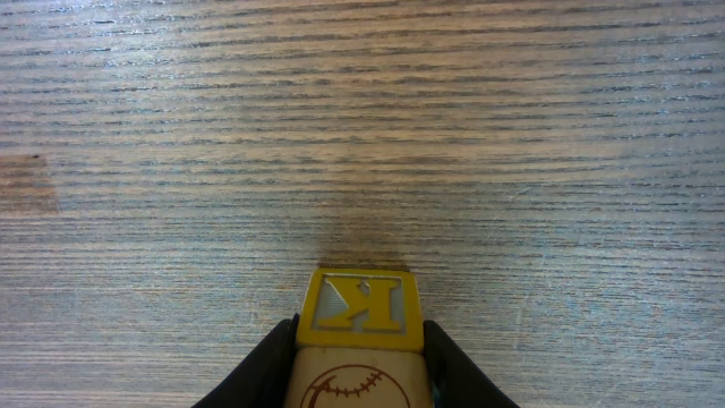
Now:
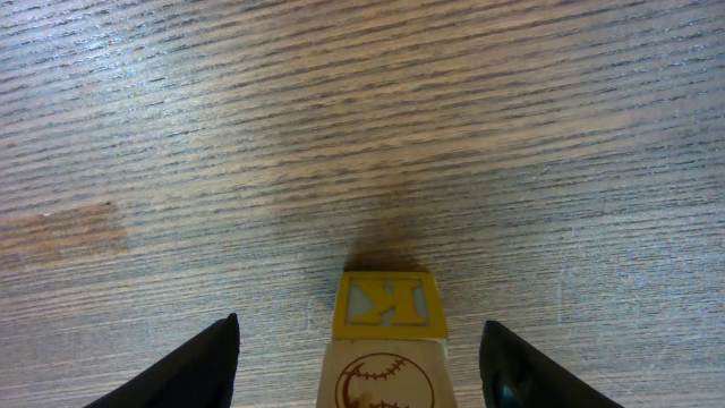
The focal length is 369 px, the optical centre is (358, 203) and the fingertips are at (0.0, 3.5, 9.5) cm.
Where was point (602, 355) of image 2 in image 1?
[551, 386]
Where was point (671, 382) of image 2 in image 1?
out of view
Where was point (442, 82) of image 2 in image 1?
[428, 77]
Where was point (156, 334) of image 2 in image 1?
[83, 307]
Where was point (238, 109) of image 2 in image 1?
[196, 72]
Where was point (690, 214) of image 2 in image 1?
[663, 258]
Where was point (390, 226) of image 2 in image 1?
[351, 226]
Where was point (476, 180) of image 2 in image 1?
[450, 191]
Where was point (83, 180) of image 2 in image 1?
[7, 126]
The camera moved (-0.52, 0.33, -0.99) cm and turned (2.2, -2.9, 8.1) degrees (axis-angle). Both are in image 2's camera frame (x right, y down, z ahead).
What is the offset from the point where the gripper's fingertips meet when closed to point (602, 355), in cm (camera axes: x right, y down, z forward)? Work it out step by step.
Match in image 1: (551, 386)
Lens distortion: small
With the camera's turn undone = (551, 386) rotated by (-2.2, 2.9, -8.1) degrees = (606, 378)
Disparity in y = 378 - 355 = 23 px
Pixels from centre = 378 - 203 = 175 px
Depth = (focal length · move down - pixels from centre · move ahead) / disparity = (369 · 0.33 - 175 · (-0.99)) / 23 = (121.77 - (-173.25)) / 23 = 295.02 / 23 = 12.8 cm
Right of the camera ≈ 8.6 cm
Down from the camera ≈ 5.4 cm
From the fingertips = (right, down, depth) - fingertips = (8.6, 5.4, 12.8) - (0.0, 3.5, 9.5) = (8.6, 1.9, 3.3) cm
If I closed now, would that point be between the fingertips? no
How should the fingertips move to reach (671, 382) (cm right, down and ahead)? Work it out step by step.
Match in image 1: out of view, so can't triangulate
Estimated depth ≈ 13.2 cm
Right of the camera = (x - centre x) · depth / focal length = (671 - 358) · 13.2 / 369 = 11.2 cm
Down from the camera = (y - centre y) · depth / focal length = (382 - 203) · 13.2 / 369 = 6.4 cm
From the fingertips = (right, down, depth) - fingertips = (11.2, 6.4, 13.2) - (0.0, 3.5, 9.5) = (11.2, 2.9, 3.7) cm
If I closed now, would that point be between the fingertips? no
